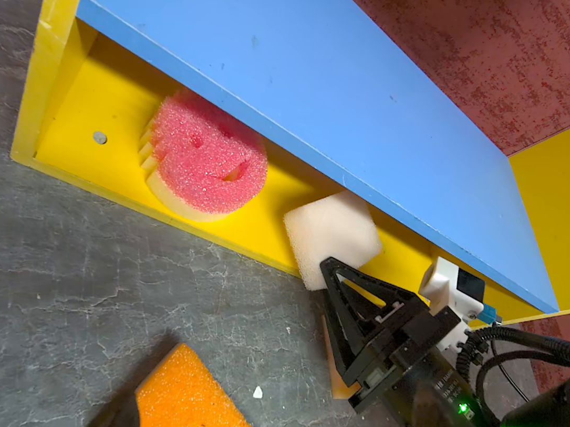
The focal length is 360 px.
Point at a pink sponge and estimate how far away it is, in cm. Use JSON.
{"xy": [201, 151], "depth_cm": 27.5}
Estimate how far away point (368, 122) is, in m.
0.261
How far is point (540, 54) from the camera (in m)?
0.601
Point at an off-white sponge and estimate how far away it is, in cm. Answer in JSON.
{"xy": [331, 228], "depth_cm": 33.3}
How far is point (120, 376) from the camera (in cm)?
22.7
